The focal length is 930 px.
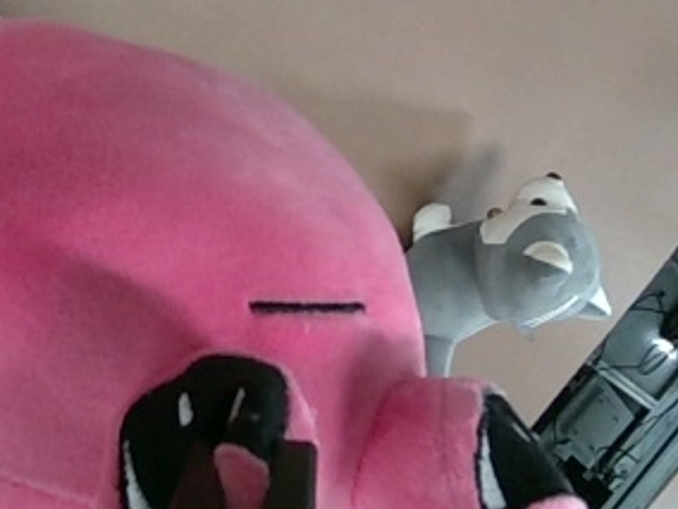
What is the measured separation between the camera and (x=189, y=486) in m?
0.144

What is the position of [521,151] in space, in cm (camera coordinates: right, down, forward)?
(18.2, -10.4, 92.7)

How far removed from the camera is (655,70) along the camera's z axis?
1.005 metres

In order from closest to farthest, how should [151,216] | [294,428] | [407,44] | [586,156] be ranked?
[294,428] < [151,216] < [407,44] < [586,156]

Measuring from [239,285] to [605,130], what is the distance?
87.2cm

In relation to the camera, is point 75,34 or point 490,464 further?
point 75,34

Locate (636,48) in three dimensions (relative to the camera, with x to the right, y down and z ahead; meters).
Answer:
(0.309, -0.214, 0.958)

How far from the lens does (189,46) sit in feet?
2.035

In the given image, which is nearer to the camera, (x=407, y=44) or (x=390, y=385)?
(x=390, y=385)

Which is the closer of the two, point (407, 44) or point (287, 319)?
point (287, 319)

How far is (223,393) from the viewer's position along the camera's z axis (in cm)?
17.8

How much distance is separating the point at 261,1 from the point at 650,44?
509 millimetres

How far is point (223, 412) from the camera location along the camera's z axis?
6.91 inches

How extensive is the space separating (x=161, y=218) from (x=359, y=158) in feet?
1.939

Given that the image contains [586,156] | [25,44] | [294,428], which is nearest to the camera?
[294,428]

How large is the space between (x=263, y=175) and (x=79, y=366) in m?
0.061

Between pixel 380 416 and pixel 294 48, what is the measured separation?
51.0cm

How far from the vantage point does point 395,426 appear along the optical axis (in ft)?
0.658

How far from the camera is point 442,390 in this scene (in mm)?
203

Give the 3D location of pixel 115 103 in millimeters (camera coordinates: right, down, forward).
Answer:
(-53, -36, 216)

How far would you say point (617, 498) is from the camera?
6.155 ft

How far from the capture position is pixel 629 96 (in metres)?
0.997

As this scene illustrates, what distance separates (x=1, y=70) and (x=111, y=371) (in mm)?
79
